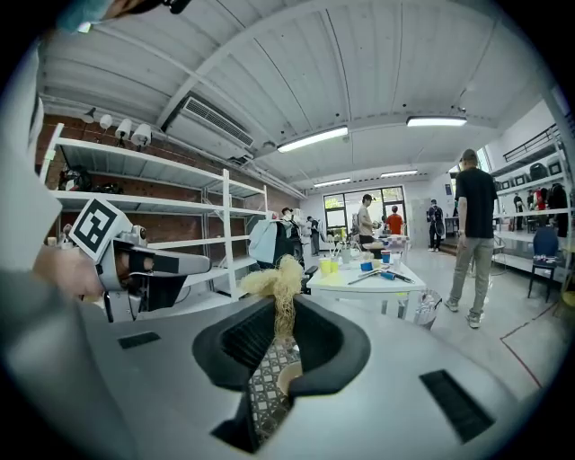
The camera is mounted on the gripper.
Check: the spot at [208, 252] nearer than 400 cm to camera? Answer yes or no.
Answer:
Yes
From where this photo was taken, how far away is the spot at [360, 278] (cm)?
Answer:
The spot at [360, 278] sits about 65.3 cm away.
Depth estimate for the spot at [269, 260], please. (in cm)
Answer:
Its depth is about 113.3 cm.
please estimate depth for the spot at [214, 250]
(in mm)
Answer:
The camera is 2179 mm from the spot at [214, 250].
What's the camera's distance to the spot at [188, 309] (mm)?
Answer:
It's roughly 1308 mm from the lens.
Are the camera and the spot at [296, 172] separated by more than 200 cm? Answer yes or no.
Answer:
Yes
